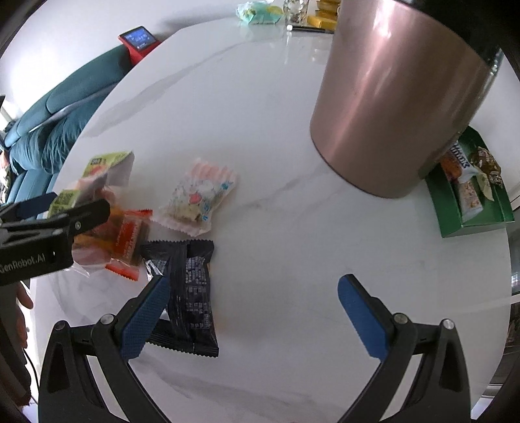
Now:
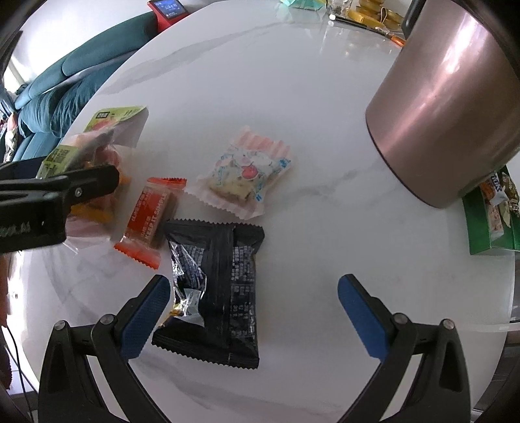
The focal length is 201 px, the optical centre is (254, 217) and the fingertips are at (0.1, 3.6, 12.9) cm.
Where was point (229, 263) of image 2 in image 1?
[183, 271]
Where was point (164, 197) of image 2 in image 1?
[137, 225]
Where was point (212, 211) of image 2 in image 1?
[172, 232]
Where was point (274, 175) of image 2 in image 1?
[218, 197]
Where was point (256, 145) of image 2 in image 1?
[204, 174]
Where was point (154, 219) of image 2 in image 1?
[131, 243]
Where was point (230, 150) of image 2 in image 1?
[181, 182]
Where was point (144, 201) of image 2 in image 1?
[123, 230]
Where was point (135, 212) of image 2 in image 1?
[118, 239]
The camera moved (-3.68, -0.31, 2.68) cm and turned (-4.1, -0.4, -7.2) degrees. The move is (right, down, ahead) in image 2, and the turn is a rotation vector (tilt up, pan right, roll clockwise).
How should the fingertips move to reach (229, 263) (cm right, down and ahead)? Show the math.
In image 1: (183, 271)
Lens distortion: too large to triangulate
Depth by eye ≈ 9.9 cm
Right of the camera = (x - centre x) · depth / focal length = (229 - 254) · 9.9 / 201 = -1.2 cm
Down from the camera = (y - centre y) · depth / focal length = (263 - 217) · 9.9 / 201 = 2.3 cm
Offset = (right, down, depth) - fingertips = (-1.2, 2.3, 9.9) - (0.1, 3.6, 12.9) = (-1.3, -1.3, -3.0) cm
Between the fingers? no
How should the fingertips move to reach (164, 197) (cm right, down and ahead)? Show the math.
In image 1: (137, 225)
Lens distortion: too large to triangulate
Depth by eye ≈ 11.6 cm
Right of the camera ≈ -5.6 cm
Down from the camera ≈ -1.3 cm
Offset = (right, down, depth) - fingertips = (-5.6, -1.3, 11.6) - (0.1, 3.6, 12.9) = (-5.7, -4.9, -1.3) cm
Between the fingers? no
